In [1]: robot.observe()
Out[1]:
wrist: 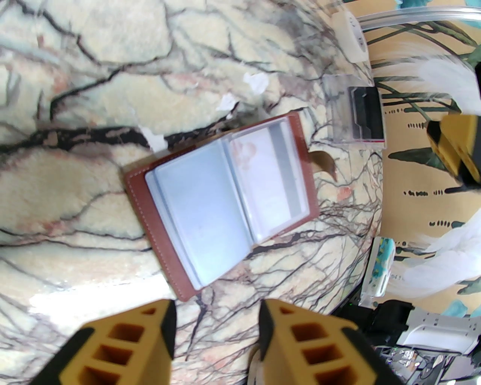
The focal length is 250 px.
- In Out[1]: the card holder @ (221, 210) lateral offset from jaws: Right by 0.5 inches
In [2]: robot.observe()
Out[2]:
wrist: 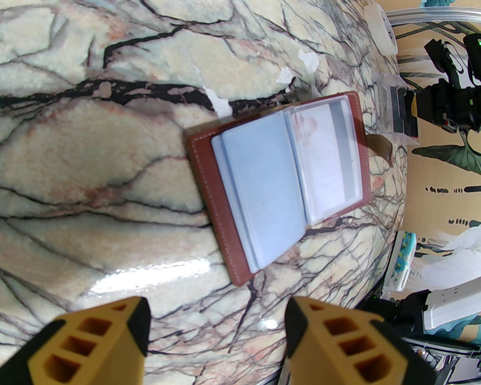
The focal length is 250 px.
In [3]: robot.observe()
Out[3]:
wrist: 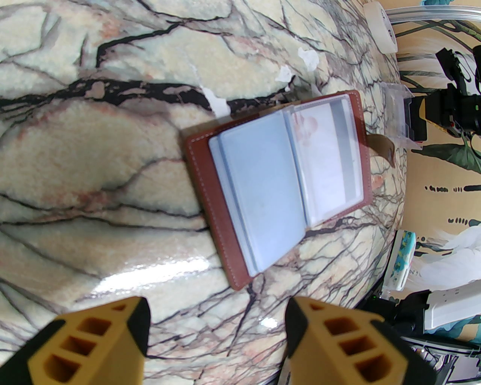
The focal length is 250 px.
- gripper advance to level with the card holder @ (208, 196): 2.2 inches
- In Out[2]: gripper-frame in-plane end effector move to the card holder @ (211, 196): Right by 0.1 inches / up by 0.5 inches
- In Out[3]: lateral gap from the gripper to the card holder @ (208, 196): Right by 0.1 inches
